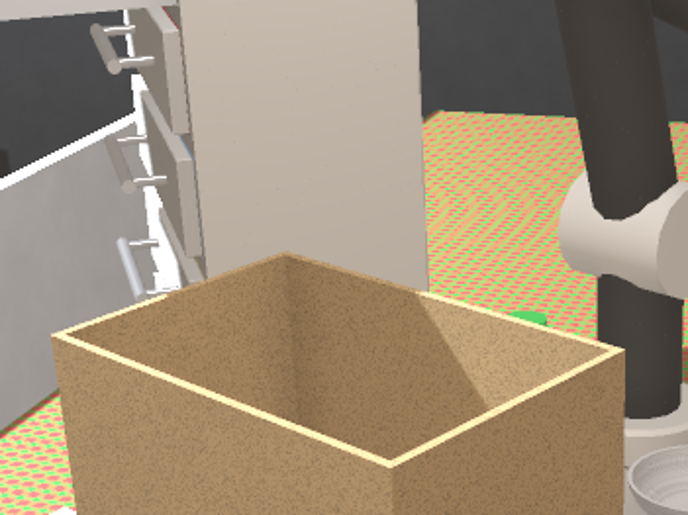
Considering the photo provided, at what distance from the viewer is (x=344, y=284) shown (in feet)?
3.640

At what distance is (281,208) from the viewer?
1188 millimetres

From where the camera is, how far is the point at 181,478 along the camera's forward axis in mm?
964

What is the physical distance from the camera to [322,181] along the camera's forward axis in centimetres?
118.9

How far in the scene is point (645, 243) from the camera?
1209mm

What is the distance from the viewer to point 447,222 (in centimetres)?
190.7

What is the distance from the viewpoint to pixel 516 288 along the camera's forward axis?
66.23 inches
